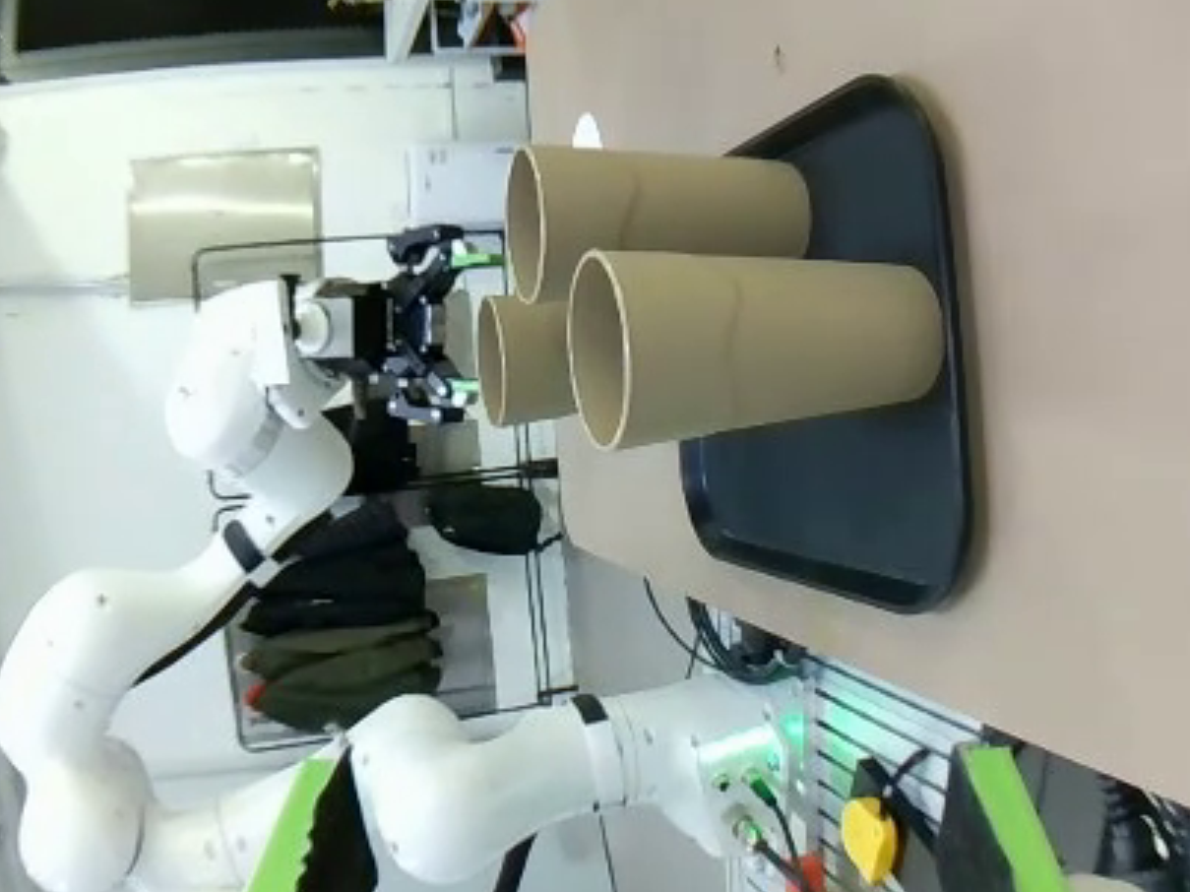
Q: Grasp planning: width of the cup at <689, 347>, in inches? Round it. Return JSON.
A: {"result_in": 3}
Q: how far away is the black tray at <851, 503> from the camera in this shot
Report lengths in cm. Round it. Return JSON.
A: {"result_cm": 58}
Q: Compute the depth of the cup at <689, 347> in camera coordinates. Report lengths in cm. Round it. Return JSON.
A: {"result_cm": 43}
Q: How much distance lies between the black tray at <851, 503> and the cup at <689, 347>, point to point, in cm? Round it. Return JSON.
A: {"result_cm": 19}
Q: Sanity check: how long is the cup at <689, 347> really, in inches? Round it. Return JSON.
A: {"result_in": 7}
